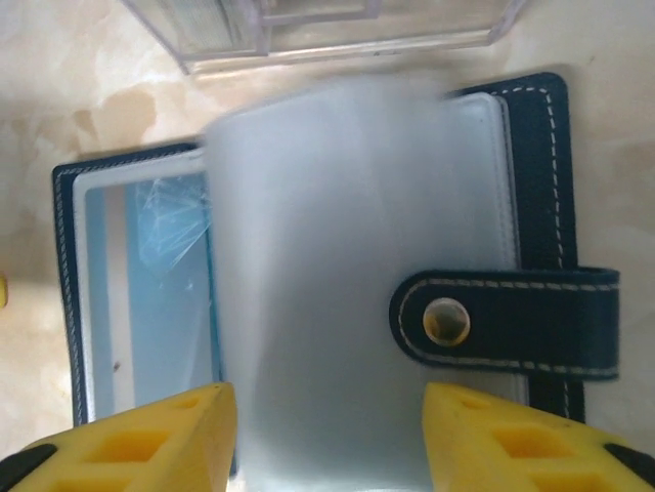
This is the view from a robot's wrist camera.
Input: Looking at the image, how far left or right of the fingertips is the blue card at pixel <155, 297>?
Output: 5.2 cm left
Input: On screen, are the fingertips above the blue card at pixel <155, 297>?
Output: no
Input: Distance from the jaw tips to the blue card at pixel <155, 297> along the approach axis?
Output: 3.3 cm
